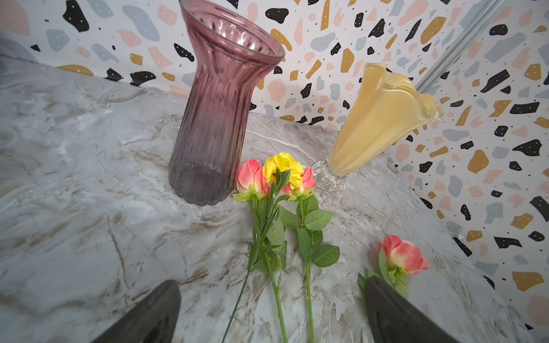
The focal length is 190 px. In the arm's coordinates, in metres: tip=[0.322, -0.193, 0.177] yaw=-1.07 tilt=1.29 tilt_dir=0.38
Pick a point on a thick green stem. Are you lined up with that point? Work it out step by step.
Thick green stem: at (269, 267)
Where the gripper would land if lowered straight down: (208, 341)
Offset right in the picture ≈ 0.063 m
Offset up in the picture ≈ 0.076 m
Picture right, in the arm's axes = (cos(yaw), sin(yaw)) = (cos(-1.07), sin(-1.07)) = (0.480, -0.877)
Picture up, in the arm's axes = (-sin(yaw), cos(yaw)) = (0.877, 0.480)
Move = offset right · picture right + offset up · picture up = 0.063 · (0.480, -0.877) + 0.076 · (0.877, 0.480) = (0.097, -0.019) m
Target = tip + move = (0.322, -0.193) + (0.097, -0.019) = (0.419, -0.212) m
Length of the move = √(0.097² + (-0.019)²) = 0.099 m
Lined up (within 0.02 m)? 0.099 ≥ 0.02, so no
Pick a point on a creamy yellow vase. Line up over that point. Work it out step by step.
Creamy yellow vase: at (389, 110)
Where the gripper would land if lowered straight down: (208, 341)
Offset right in the picture ≈ 0.188 m
Offset up in the picture ≈ 0.255 m
Picture right, in the arm's axes = (cos(yaw), sin(yaw)) = (cos(-1.07), sin(-1.07)) = (0.480, -0.877)
Picture up, in the arm's axes = (-sin(yaw), cos(yaw)) = (0.877, 0.480)
Move = offset right · picture right + offset up · picture up = 0.188 · (0.480, -0.877) + 0.255 · (0.877, 0.480) = (0.314, -0.042) m
Target = tip + move = (0.322, -0.193) + (0.314, -0.042) = (0.636, -0.235) m
Length of the move = √(0.314² + (-0.042)²) = 0.317 m
Lined up to begin with (within 0.02 m)? 0.317 ≥ 0.02, so no
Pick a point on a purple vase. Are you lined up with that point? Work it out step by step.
Purple vase: at (239, 53)
Where the gripper would land if lowered straight down: (208, 341)
Offset right in the picture ≈ -0.048 m, ignoring height (the point only appears right of the landing spot because of the viewpoint)
Offset up in the picture ≈ 0.142 m
Picture right, in the arm's axes = (cos(yaw), sin(yaw)) = (cos(-1.07), sin(-1.07)) = (0.480, -0.877)
Picture up, in the arm's axes = (-sin(yaw), cos(yaw)) = (0.877, 0.480)
Move = offset right · picture right + offset up · picture up = -0.048 · (0.480, -0.877) + 0.142 · (0.877, 0.480) = (0.101, 0.110) m
Target = tip + move = (0.322, -0.193) + (0.101, 0.110) = (0.423, -0.083) m
Length of the move = √(0.101² + 0.110²) = 0.149 m
Lined up (within 0.02 m)? 0.149 ≥ 0.02, so no
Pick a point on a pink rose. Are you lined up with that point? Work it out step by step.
Pink rose: at (405, 257)
Where the gripper would land if lowered straight down: (208, 341)
Offset right in the picture ≈ 0.313 m
Offset up in the picture ≈ 0.120 m
Picture right, in the arm's axes = (cos(yaw), sin(yaw)) = (cos(-1.07), sin(-1.07)) = (0.480, -0.877)
Picture up, in the arm's axes = (-sin(yaw), cos(yaw)) = (0.877, 0.480)
Move = offset right · picture right + offset up · picture up = 0.313 · (0.480, -0.877) + 0.120 · (0.877, 0.480) = (0.255, -0.217) m
Target = tip + move = (0.322, -0.193) + (0.255, -0.217) = (0.577, -0.410) m
Length of the move = √(0.255² + (-0.217)²) = 0.335 m
Lined up (within 0.02 m)? 0.335 ≥ 0.02, so no
